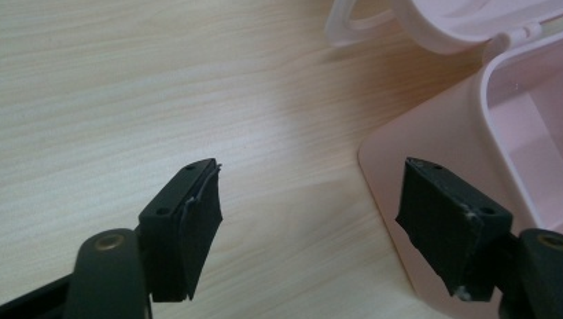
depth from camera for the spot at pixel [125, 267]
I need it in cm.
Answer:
5.6 cm.
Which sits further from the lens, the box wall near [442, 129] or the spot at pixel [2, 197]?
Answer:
The spot at pixel [2, 197].
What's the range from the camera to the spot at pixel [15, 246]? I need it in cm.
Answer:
18.3 cm.
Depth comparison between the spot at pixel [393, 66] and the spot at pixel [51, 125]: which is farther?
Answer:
The spot at pixel [393, 66].
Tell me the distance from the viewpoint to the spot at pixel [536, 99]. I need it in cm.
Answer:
29.2 cm.
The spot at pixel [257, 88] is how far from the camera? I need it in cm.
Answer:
23.6 cm.
